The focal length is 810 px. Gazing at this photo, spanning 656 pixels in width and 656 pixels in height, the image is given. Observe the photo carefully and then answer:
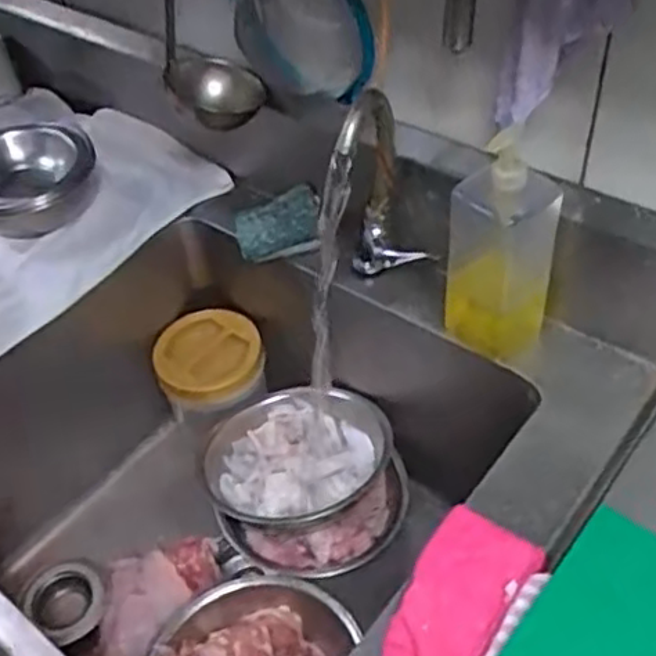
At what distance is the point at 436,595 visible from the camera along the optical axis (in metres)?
0.644

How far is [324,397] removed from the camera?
3.445ft

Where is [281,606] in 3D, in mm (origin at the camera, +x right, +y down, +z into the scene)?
(-53, 318, 930)

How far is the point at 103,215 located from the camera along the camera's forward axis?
1031 millimetres

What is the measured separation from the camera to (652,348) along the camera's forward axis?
31.72 inches

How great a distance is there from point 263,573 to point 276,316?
15.24 inches

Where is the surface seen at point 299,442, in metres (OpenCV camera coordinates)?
(-0.035, 0.140, 1.000)

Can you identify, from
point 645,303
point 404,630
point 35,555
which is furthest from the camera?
point 35,555

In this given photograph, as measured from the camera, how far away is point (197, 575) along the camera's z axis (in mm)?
1015

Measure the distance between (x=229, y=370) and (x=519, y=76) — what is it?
0.538m

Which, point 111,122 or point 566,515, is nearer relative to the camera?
point 566,515

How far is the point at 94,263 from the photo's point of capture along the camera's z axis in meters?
0.987

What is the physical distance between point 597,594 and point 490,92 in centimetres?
44.7

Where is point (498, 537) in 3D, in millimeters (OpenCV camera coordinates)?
(143, 175, 683)

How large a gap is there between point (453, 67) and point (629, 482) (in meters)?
0.407

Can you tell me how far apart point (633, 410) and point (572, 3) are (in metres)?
0.370

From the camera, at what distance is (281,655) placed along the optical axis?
2.862 feet

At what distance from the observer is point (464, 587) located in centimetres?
64.7

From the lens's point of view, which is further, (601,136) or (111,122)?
(111,122)

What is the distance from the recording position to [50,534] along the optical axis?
1040 millimetres

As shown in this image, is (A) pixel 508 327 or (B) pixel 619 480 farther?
(A) pixel 508 327

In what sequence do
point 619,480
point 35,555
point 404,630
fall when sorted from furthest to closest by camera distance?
point 35,555 > point 619,480 > point 404,630

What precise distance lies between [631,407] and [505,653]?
0.937 feet
